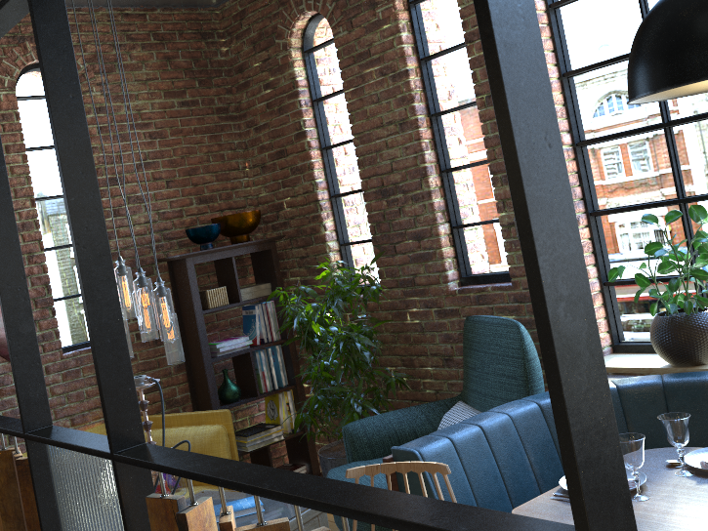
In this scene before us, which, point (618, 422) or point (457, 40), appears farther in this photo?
point (457, 40)

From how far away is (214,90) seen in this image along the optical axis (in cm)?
577

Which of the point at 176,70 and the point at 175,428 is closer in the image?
the point at 175,428

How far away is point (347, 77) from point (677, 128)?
1.83m

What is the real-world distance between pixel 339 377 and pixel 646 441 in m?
1.58

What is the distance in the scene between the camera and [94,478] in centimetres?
129

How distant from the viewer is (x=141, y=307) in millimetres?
3468

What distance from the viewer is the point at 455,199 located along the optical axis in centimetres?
479

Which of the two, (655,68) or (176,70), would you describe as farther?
(176,70)

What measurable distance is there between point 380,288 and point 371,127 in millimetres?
967

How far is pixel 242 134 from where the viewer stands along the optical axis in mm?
5865

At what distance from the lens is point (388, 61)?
15.7 ft

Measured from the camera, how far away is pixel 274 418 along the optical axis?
559cm

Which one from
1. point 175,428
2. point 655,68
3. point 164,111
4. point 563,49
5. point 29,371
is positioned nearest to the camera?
point 29,371

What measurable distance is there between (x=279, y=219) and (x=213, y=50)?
4.14 ft

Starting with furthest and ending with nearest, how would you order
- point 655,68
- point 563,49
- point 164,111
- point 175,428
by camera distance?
point 164,111 → point 175,428 → point 563,49 → point 655,68

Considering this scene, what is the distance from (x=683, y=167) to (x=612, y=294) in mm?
704

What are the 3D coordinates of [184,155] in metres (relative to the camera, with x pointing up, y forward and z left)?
(0.73, 5.57, 1.12)

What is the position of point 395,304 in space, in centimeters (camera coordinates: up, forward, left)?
(-22, 506, -23)

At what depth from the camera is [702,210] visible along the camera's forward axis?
3886mm

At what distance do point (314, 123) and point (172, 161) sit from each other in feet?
3.15

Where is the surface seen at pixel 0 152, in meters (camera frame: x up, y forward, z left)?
(0.19, 1.41, 0.61)

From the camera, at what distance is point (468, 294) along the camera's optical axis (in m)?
4.67
